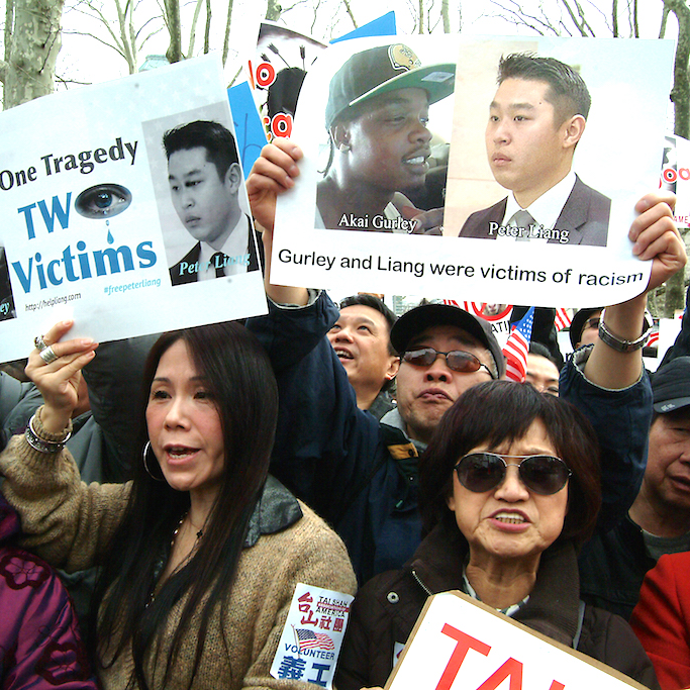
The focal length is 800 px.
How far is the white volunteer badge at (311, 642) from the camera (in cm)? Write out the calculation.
Opposite edges: (324, 588), (301, 681)
True size ≈ 23.9 cm
Apparent size = √((324 - 301)² + (681 - 588)²) = 96 px
Depth = focal length × true size / apparent size = 800 × 23.9 / 96 = 199.2 cm
